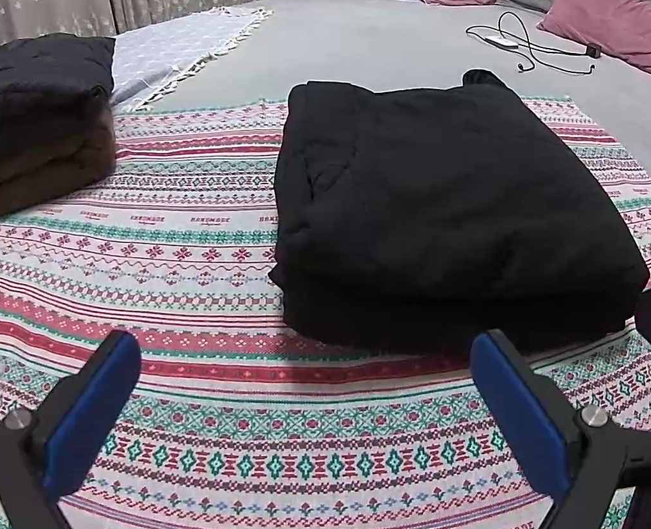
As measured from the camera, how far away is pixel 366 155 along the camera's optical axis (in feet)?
0.88

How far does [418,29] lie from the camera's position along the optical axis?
0.99 meters

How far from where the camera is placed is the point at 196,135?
45.9 centimetres

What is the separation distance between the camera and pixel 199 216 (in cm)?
34.8

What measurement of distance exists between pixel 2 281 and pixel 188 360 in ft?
0.68

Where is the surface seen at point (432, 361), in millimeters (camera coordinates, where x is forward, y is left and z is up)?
(244, -69, -64)

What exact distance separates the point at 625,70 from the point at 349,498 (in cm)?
140.4

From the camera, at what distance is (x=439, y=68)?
75.5 centimetres

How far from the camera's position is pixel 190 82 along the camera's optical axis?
68.1 cm

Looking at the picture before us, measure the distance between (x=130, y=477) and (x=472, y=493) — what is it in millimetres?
190

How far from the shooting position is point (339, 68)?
0.73 m

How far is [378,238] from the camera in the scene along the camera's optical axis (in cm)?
21.8

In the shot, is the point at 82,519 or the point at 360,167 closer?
the point at 82,519

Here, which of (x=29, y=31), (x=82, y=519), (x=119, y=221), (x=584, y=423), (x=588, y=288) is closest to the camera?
(x=584, y=423)

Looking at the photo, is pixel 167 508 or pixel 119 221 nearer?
pixel 167 508

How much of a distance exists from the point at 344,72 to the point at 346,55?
0.410 feet

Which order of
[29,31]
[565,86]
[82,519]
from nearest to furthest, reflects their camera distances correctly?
1. [82,519]
2. [565,86]
3. [29,31]

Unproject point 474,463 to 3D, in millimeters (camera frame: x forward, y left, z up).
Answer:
(194, -85, -115)

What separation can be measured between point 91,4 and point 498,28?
2073mm

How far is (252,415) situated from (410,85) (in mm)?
665

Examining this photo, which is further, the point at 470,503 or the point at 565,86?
the point at 565,86

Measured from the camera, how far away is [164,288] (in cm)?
28.7

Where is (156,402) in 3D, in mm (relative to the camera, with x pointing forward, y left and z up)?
(219, 103, -88)
